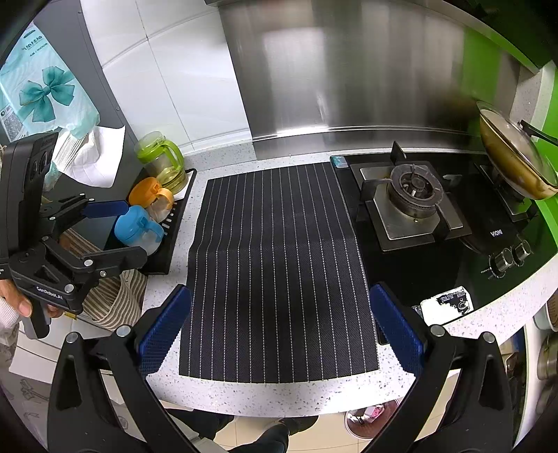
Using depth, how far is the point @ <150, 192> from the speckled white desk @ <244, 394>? About 408 millimeters.
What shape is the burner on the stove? The burner is round.
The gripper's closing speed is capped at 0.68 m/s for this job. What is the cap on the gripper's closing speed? 0.68 m/s
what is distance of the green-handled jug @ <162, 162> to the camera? About 437 millimeters.
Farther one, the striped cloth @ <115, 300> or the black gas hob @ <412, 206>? The black gas hob.
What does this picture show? A wide view of a kitchen counter with a dark striped cloth laid on it, a gas stove to the right, colourful cups to the left, and black and blue gripper parts in the foreground.
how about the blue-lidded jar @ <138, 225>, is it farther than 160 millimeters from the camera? Yes.
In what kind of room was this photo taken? A kitchen
